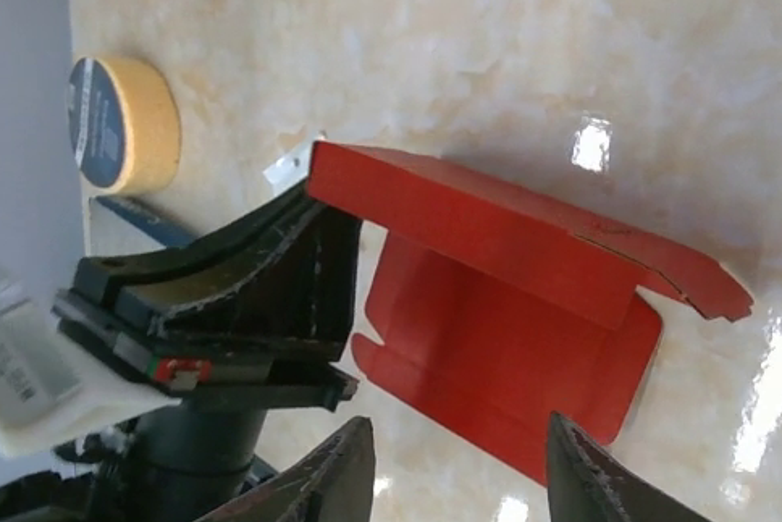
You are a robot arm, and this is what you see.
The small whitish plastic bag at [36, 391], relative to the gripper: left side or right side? left
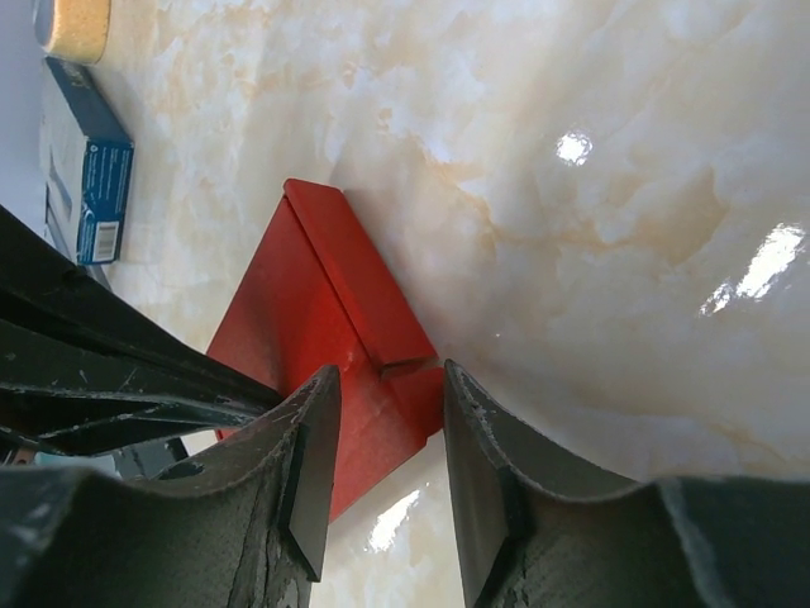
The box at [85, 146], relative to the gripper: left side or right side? left
